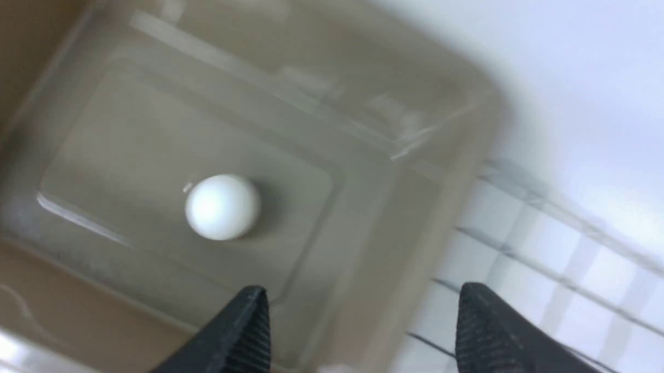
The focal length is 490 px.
Q: How much farther away does the spot at (x=248, y=258) sit than the spot at (x=617, y=26)? Report lengths in mm. Roughly is fine.
A: 140 mm
Q: What is the distance between the camera and the spot at (x=301, y=236)? Report lengths in mm. Roughly is fine.
A: 334 mm
Q: Let me know the depth of the spot at (x=388, y=227). Report lengths in mm. Roughly is fine.
A: 304 mm
